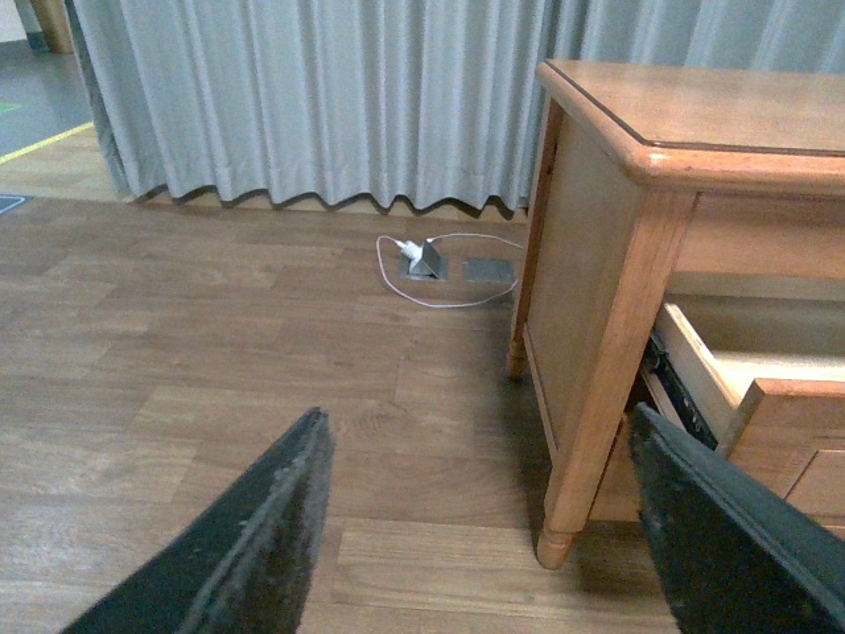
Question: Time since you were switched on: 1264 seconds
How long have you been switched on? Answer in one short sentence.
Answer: I have been switched on for 1264 seconds.

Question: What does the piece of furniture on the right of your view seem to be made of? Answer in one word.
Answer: Wood

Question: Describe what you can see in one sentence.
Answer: A brown desk-like piece of furniture with an open drawer stands on a plank-patterned floor, with a white cable on the floor and a pale grey curtain behind.

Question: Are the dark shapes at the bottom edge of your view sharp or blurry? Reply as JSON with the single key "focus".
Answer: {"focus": "blurry"}

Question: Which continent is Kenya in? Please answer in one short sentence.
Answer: Kenya is in Africa.

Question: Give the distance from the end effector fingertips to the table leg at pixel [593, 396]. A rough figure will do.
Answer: About 40 cm straight-line.

